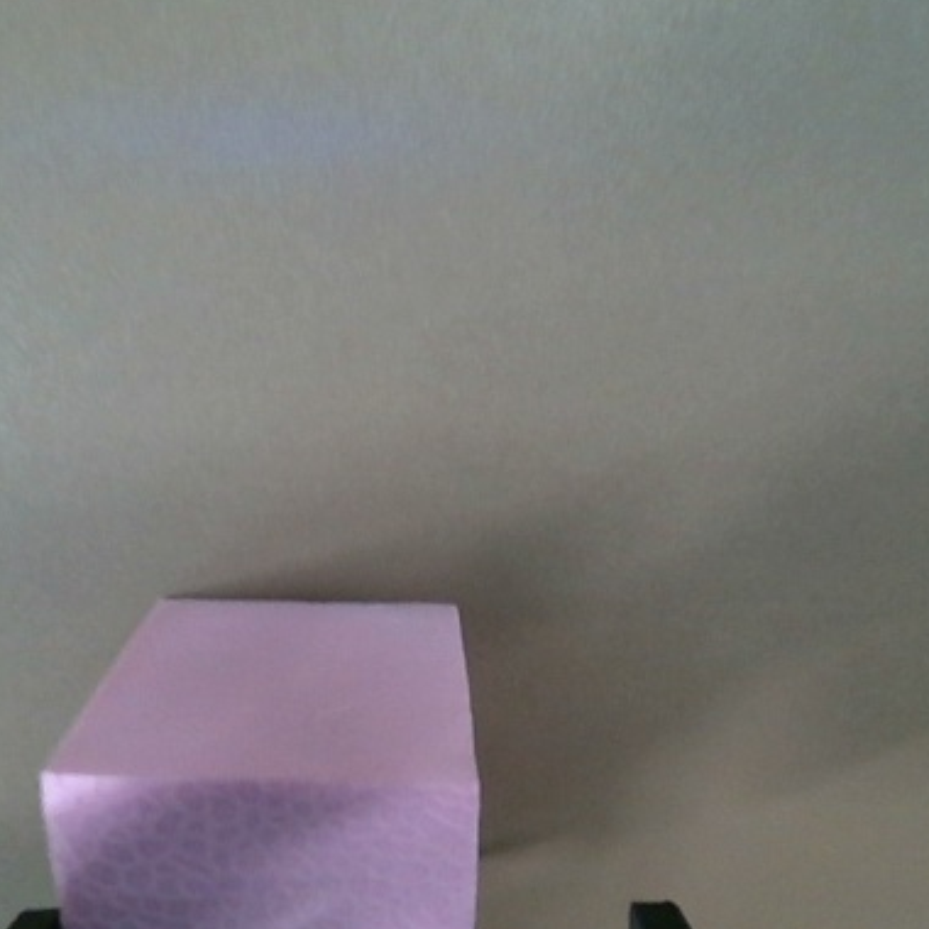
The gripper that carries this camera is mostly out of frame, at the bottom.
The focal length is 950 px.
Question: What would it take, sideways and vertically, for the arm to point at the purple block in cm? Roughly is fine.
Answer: Left: 1 cm and up: 3 cm

